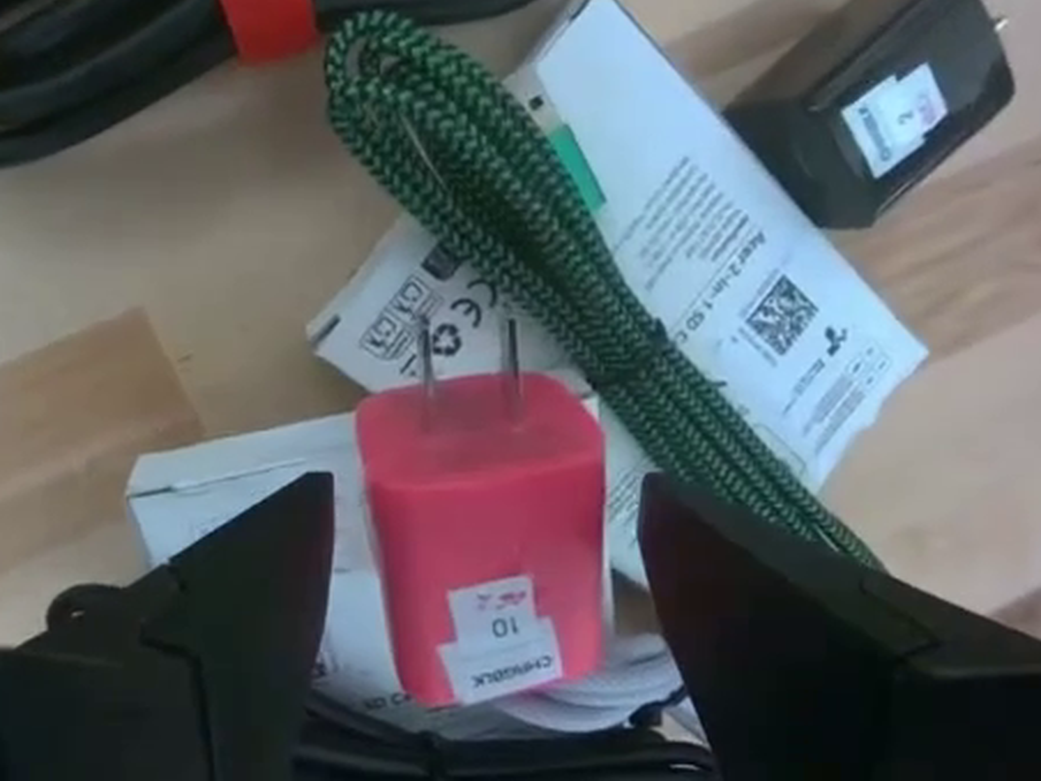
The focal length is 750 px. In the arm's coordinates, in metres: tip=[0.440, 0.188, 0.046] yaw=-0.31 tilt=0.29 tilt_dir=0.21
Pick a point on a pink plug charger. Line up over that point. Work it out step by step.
Pink plug charger: pixel (480, 445)
Where the gripper would land: (492, 498)
Offset right in the image ≈ -0.003 m
Offset up in the image ≈ 0.009 m
Image right, in the arm's axes = (cos(yaw), sin(yaw)) = (cos(-0.31), sin(-0.31)) = (0.952, -0.305)
Image up, in the arm's axes = (-sin(yaw), cos(yaw)) = (0.305, 0.952)
Move = offset right · image right + offset up · image up = -0.003 · (0.952, -0.305) + 0.009 · (0.305, 0.952) = (0.000, 0.009) m
Target = tip + move = (0.440, 0.188) + (0.000, 0.009) = (0.440, 0.197) m
Length of the move = √(0.000² + 0.009²) = 0.009 m
Lined up before the move (within 0.02 m)? 0.009 < 0.02, so yes
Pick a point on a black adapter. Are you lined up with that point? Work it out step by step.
Black adapter: pixel (890, 86)
Where the gripper would land: (492, 498)
Offset right in the image ≈ 0.082 m
Offset up in the image ≈ 0.062 m
Image right, in the arm's axes = (cos(yaw), sin(yaw)) = (cos(-0.31), sin(-0.31)) = (0.952, -0.305)
Image up, in the arm's axes = (-sin(yaw), cos(yaw)) = (0.305, 0.952)
Move = offset right · image right + offset up · image up = 0.082 · (0.952, -0.305) + 0.062 · (0.305, 0.952) = (0.097, 0.034) m
Target = tip + move = (0.440, 0.188) + (0.097, 0.034) = (0.537, 0.222) m
Length of the move = √(0.097² + 0.034²) = 0.103 m
Lined up (within 0.02 m)? 0.103 ≥ 0.02, so no
